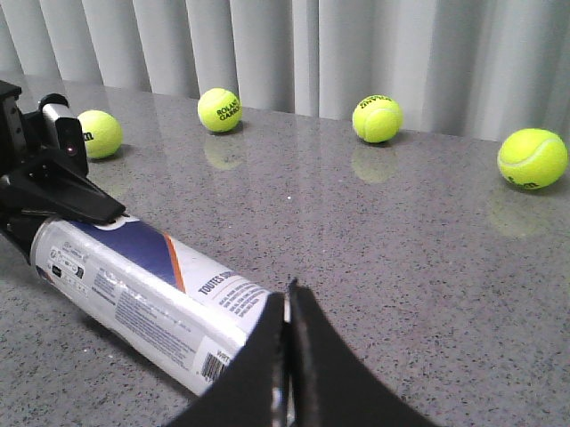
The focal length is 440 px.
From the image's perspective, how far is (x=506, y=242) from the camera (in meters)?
0.421

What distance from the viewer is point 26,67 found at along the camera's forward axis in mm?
1063

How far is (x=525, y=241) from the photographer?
421 millimetres

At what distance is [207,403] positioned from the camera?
0.221 ft

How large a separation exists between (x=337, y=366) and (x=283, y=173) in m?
0.495

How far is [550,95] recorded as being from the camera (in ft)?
1.948

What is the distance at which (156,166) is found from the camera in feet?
1.967

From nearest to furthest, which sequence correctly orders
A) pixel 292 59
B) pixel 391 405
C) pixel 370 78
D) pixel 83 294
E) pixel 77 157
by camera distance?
pixel 391 405 → pixel 83 294 → pixel 77 157 → pixel 370 78 → pixel 292 59

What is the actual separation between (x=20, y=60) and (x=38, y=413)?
101.8cm

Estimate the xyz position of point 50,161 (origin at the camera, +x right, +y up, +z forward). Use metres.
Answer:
(-0.177, 0.032, 0.337)

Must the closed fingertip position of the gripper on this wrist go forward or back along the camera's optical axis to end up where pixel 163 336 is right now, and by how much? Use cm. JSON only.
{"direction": "forward", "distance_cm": 14.5}

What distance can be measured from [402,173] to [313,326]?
48.9cm

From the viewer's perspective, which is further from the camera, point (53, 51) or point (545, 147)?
point (53, 51)

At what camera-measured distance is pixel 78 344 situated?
1.098 ft

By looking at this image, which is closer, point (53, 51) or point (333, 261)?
point (333, 261)

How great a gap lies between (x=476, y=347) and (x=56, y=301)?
0.337m

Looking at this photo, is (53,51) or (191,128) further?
(53,51)

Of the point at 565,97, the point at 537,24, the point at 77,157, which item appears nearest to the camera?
the point at 77,157

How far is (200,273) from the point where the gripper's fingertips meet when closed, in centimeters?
16.9

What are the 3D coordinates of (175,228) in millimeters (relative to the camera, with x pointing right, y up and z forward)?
(-113, -27, 468)

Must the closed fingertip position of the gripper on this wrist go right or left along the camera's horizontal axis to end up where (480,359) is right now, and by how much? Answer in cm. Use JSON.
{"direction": "right", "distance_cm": 13.4}

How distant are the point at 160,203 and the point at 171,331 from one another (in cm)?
27.8

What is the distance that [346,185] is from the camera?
1.751 ft

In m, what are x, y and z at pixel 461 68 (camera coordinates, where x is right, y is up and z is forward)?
(0.255, 0.191, 0.628)

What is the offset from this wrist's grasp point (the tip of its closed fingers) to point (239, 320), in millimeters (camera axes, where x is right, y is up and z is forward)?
(-27, -34, 129)

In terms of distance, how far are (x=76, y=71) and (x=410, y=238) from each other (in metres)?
0.900

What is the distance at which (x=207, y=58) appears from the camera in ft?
2.708
